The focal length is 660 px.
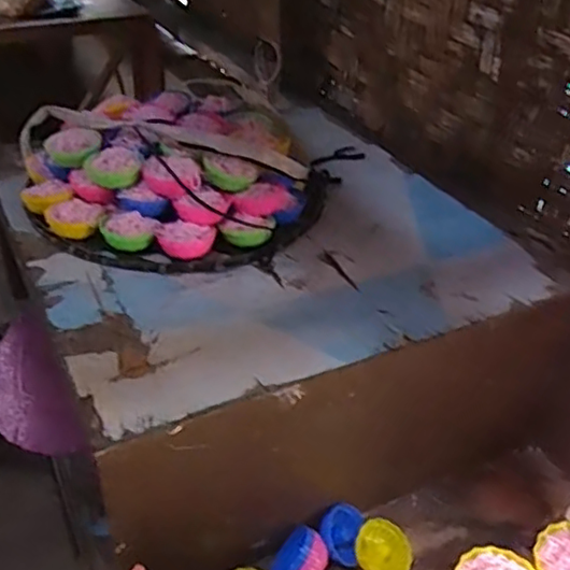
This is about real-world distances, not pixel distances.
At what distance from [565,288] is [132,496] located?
1.566ft

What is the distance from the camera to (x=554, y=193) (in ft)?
3.169

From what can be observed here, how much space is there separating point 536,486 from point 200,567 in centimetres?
40.5

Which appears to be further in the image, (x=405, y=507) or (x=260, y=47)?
(x=260, y=47)

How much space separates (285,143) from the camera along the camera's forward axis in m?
0.832

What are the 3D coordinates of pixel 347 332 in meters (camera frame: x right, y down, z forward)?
(0.058, 0.045, 0.615)

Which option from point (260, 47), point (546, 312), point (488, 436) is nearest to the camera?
point (546, 312)

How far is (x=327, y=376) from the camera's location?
0.576 metres

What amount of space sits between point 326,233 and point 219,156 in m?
0.148

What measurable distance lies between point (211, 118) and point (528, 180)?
481 mm

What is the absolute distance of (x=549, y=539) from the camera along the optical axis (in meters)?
0.451

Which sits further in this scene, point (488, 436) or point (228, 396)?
point (488, 436)

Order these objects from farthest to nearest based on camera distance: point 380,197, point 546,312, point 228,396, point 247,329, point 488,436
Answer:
point 380,197 > point 488,436 > point 546,312 > point 247,329 > point 228,396

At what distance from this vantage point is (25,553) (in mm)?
1363

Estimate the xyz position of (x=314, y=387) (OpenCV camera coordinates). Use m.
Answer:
(0.026, 0.090, 0.574)

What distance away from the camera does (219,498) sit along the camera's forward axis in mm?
599

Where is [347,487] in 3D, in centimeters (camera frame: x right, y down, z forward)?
(6.6, 21.3, 68.7)

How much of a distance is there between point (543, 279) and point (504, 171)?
0.388 m

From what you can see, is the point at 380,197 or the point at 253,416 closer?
the point at 253,416

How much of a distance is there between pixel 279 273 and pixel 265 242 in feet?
0.163

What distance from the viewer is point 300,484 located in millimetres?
644

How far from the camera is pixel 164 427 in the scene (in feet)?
1.680

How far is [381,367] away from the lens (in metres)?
0.605
